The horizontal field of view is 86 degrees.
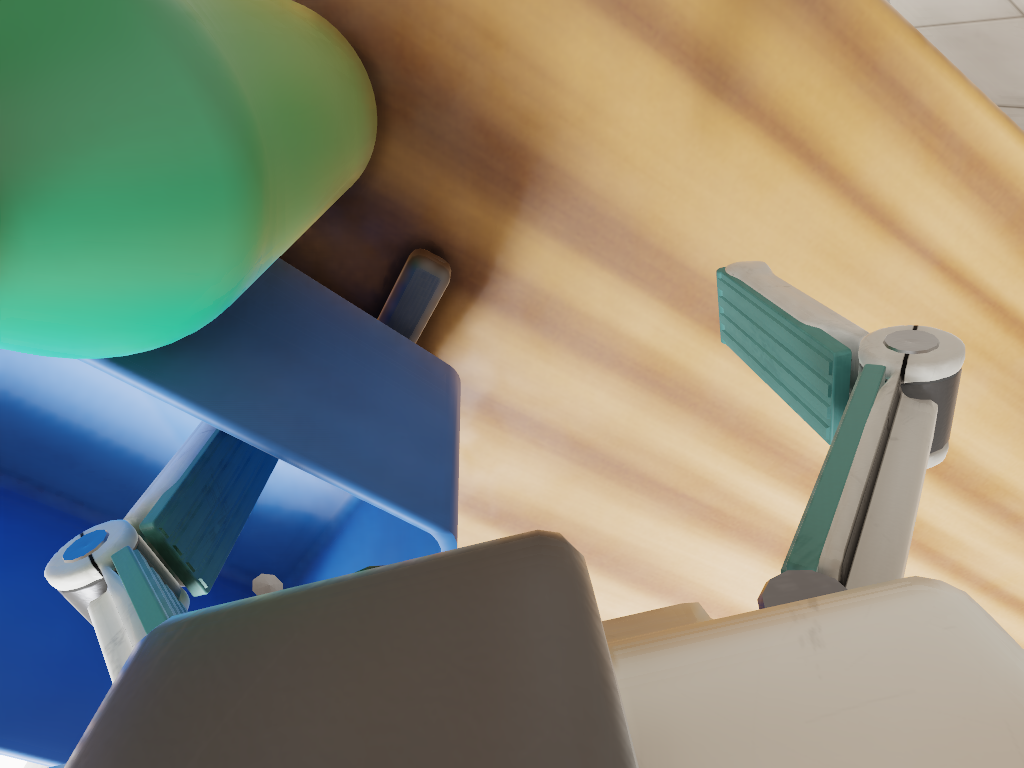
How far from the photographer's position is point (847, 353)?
112 mm

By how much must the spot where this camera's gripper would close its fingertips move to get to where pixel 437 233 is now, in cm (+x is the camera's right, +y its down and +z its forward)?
(-2.2, -5.5, 5.2)

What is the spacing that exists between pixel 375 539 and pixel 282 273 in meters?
0.093

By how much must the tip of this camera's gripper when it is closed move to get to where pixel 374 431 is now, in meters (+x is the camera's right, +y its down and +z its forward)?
(-0.028, 0.019, -0.027)

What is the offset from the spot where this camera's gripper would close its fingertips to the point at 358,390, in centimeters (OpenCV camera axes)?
(-3.5, 0.8, -1.7)

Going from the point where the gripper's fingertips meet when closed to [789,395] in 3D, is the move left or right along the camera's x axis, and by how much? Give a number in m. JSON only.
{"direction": "right", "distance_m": 0.075}

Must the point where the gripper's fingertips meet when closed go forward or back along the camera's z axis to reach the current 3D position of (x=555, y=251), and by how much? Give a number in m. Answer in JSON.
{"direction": "forward", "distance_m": 0.059}

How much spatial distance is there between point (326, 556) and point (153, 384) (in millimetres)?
141

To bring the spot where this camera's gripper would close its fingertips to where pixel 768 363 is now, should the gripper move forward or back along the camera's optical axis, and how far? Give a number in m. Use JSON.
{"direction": "back", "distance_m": 0.031}

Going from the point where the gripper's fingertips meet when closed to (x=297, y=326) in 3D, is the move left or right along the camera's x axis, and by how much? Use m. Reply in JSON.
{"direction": "left", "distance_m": 0.054}

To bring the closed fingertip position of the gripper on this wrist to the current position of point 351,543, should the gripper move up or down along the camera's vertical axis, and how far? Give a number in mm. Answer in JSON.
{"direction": "down", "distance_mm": 67}

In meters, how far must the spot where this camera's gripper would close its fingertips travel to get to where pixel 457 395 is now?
0.028

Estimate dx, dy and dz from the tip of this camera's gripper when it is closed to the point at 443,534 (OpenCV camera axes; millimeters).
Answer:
(-9, 43, -37)

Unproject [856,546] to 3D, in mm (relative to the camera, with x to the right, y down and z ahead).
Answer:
(49, 23, 79)

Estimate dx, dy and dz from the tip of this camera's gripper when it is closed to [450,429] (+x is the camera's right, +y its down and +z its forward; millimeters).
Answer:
(-11, 20, 0)

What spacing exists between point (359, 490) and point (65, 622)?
157mm

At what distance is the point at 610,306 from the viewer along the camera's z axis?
0.245 m

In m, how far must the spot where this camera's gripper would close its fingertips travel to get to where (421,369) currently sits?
0.029

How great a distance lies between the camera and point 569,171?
21.6cm

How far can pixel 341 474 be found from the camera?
12.6 centimetres
